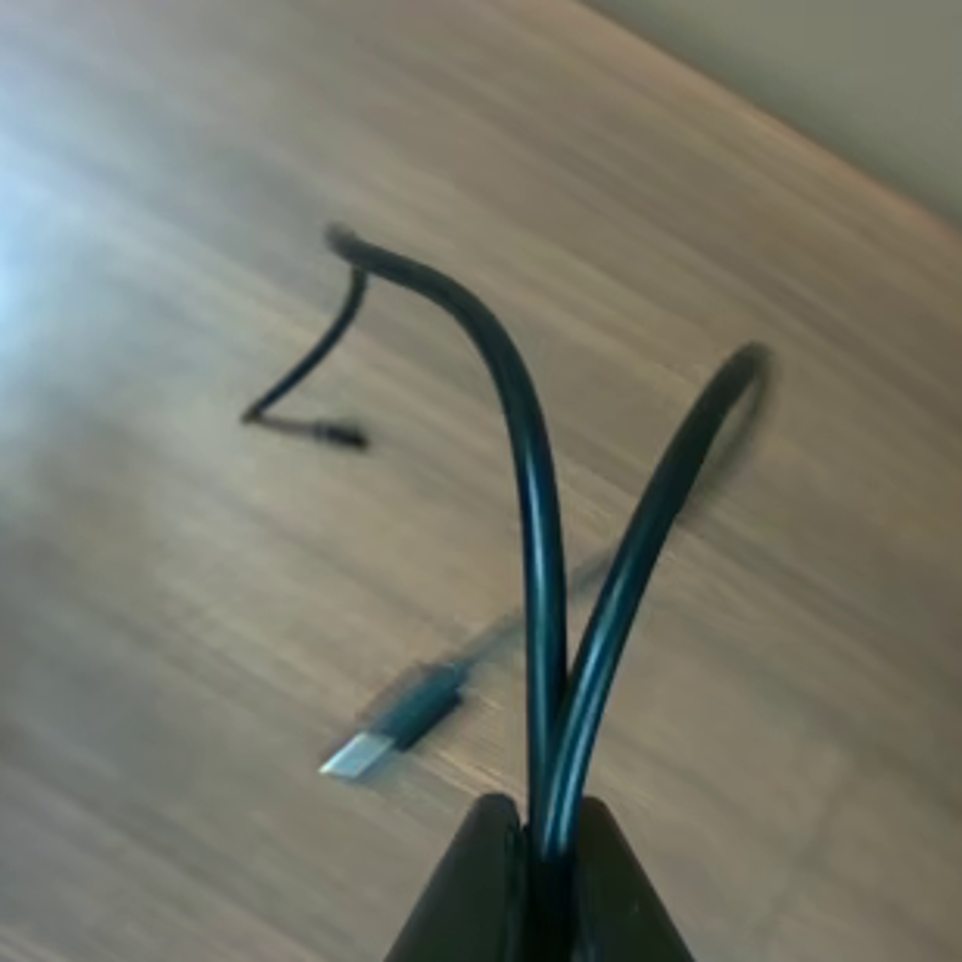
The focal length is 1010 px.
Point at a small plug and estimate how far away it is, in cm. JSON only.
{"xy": [418, 698], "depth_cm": 42.9}
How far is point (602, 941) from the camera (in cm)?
6.5
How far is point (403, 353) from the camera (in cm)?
47.3
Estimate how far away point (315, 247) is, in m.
0.48
